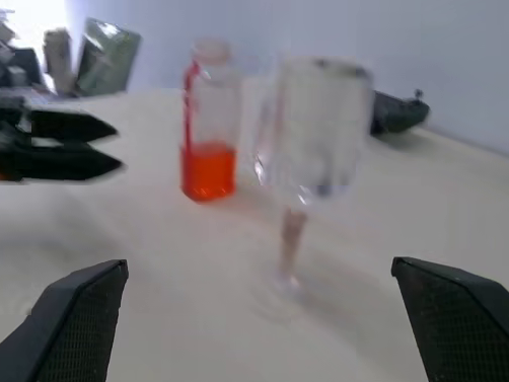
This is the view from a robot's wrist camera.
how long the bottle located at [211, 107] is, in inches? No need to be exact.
~6 in
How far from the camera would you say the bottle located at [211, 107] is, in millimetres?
~376 mm
